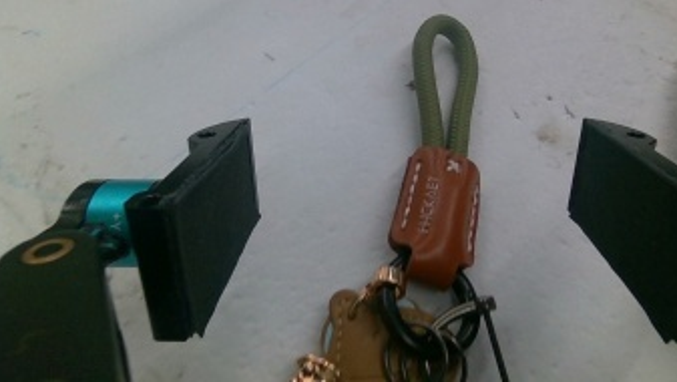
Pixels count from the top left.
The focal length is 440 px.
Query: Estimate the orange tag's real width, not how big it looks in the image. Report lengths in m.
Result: Roughly 0.024 m.
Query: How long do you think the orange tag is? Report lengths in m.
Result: Roughly 0.040 m.
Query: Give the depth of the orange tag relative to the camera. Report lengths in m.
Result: Roughly 0.121 m.
